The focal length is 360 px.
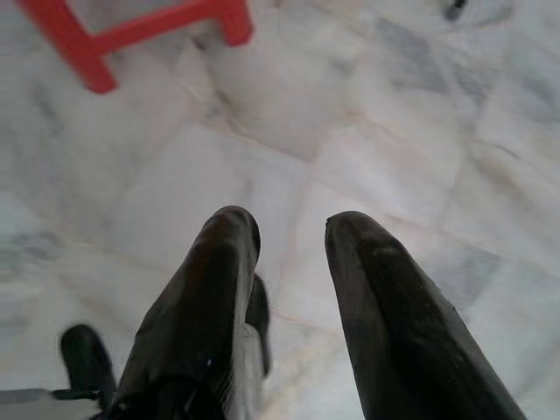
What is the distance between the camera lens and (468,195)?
0.698 meters

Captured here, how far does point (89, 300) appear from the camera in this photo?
650mm

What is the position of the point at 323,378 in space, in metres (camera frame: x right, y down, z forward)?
(0.083, 0.333, 0.657)

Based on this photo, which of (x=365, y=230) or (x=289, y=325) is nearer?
(x=365, y=230)

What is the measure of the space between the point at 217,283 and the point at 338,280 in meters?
0.037

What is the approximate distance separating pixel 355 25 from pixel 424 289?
75.9 cm

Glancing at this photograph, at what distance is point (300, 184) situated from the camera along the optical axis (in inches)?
26.61

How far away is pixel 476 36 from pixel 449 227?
0.417 metres

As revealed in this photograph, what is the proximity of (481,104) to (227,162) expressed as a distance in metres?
0.540

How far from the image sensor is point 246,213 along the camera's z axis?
0.092m

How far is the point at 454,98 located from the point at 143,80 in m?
0.634

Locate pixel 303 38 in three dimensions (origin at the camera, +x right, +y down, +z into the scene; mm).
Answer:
(48, -326, 707)

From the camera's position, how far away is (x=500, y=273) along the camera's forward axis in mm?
688

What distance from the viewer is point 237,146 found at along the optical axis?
678mm

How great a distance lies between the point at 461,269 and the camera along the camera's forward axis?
680mm

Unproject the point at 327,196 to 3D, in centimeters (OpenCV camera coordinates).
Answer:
(9.3, -1.0, 67.6)

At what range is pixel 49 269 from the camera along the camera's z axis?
25.68 inches

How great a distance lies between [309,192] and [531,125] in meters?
0.505

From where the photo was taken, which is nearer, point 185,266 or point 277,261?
point 185,266

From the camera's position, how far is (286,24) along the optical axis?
70.9 cm
